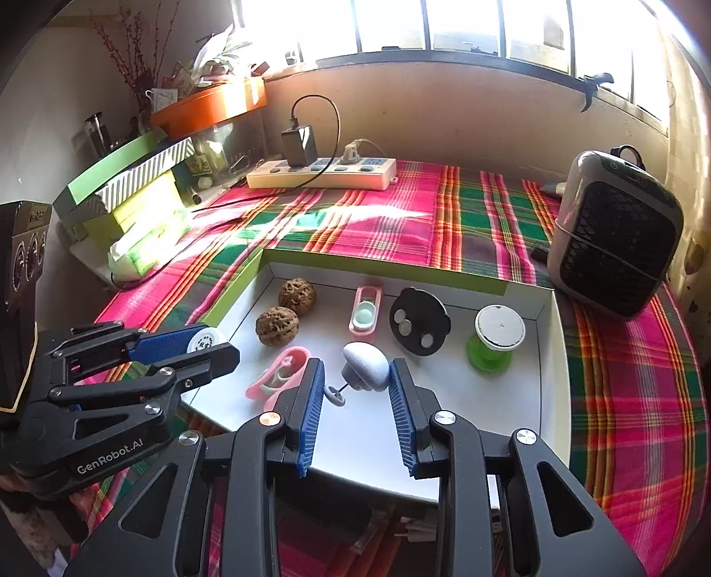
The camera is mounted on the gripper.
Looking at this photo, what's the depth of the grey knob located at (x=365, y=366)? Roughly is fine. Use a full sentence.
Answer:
In this image, the depth of the grey knob located at (x=365, y=366) is roughly 0.11 meters.
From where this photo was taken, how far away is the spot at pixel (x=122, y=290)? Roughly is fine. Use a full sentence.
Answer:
The depth at the spot at pixel (x=122, y=290) is 0.28 meters.
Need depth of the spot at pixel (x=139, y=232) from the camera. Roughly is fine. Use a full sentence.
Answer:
The estimated depth of the spot at pixel (x=139, y=232) from the camera is 0.29 meters.
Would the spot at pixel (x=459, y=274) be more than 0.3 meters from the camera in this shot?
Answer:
No
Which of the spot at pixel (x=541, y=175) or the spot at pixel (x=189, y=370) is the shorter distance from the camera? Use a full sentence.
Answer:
Between the spot at pixel (x=541, y=175) and the spot at pixel (x=189, y=370), the one closer to the camera is the spot at pixel (x=189, y=370).
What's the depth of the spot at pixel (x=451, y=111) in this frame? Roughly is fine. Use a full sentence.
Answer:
The distance from the camera to the spot at pixel (x=451, y=111) is 0.39 meters.
